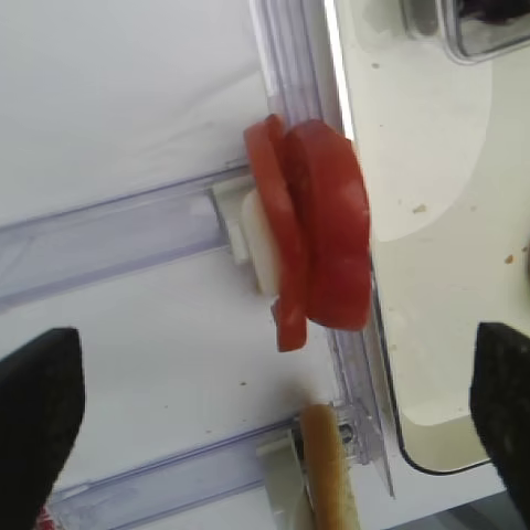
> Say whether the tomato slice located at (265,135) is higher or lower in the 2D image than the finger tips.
higher
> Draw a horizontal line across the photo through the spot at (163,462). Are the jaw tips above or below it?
above
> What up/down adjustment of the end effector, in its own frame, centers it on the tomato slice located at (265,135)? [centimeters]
up by 3.5
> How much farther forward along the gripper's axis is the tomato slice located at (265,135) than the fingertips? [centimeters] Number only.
8.8
